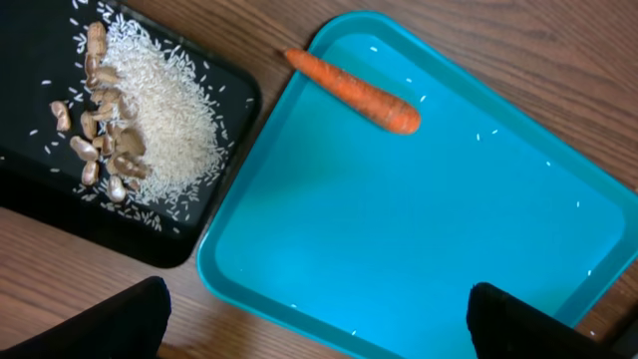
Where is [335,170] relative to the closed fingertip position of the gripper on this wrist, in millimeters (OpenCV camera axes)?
(16, -44, 214)

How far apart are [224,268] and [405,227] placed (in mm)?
188

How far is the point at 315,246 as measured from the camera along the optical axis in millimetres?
330

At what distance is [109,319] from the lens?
69mm

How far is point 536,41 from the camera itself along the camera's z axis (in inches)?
11.59

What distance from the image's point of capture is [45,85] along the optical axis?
0.27 metres

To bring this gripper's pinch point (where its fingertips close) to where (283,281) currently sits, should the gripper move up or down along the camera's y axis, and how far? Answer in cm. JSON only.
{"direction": "down", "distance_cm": 7.2}

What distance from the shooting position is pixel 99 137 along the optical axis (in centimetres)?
27.8

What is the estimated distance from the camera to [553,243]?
1.159ft

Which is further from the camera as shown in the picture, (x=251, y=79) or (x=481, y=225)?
(x=481, y=225)

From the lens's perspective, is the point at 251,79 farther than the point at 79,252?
No

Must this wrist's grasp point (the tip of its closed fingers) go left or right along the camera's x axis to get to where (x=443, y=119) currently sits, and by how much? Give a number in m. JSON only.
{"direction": "right", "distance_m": 0.117}

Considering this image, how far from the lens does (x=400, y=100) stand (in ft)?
0.90

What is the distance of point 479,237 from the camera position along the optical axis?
0.34 metres

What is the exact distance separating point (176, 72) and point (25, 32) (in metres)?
0.12

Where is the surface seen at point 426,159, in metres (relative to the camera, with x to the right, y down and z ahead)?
(0.103, -0.021, 0.313)

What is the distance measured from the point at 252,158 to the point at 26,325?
29.4cm

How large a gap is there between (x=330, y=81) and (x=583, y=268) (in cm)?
36.0

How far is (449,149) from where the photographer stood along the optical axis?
313 millimetres

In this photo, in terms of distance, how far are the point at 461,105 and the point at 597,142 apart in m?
0.16

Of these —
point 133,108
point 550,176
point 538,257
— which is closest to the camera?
point 133,108

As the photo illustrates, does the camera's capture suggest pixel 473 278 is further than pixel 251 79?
Yes

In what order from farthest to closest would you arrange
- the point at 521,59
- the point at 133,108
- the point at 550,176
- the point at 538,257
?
the point at 538,257 > the point at 550,176 > the point at 521,59 > the point at 133,108

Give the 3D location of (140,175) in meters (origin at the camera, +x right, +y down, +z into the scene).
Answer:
(-0.163, -0.005, 0.292)

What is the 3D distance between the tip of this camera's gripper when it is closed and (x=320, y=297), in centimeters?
26.8

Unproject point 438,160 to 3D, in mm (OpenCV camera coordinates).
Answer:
(115, -20, 315)

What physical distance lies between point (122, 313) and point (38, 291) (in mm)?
350
